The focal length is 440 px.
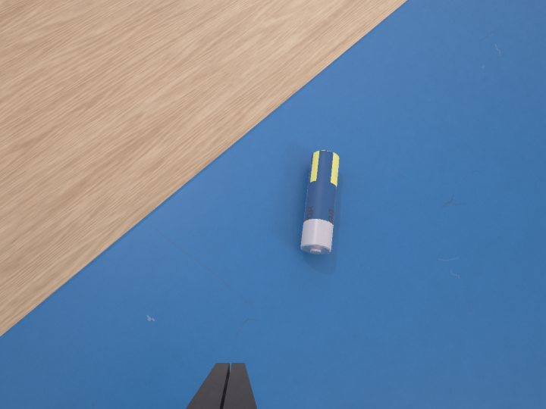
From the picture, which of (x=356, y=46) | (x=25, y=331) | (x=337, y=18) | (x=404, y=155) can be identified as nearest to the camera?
(x=25, y=331)

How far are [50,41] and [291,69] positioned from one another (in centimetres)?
57.5

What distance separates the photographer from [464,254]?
22.5 cm

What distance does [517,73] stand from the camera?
0.281 m

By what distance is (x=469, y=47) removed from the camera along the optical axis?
0.282m

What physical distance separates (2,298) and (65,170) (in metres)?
0.274

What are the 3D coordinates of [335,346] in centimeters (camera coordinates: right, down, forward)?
(2.8, 6.4, 19.6)

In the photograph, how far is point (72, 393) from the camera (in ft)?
0.561

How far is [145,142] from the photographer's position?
0.967m

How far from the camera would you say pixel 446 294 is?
0.706 feet

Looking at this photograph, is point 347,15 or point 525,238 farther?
point 347,15

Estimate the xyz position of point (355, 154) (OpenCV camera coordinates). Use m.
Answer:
(0.044, -0.027, 0.236)

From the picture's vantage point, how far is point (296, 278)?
204mm

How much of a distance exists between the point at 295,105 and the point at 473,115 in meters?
0.110

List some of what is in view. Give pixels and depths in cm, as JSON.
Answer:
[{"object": "battery", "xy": [320, 203], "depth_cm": 20.5}]

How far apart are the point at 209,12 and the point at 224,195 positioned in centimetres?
105.5

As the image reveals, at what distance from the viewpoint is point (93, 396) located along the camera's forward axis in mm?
172

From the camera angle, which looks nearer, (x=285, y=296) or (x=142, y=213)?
(x=285, y=296)
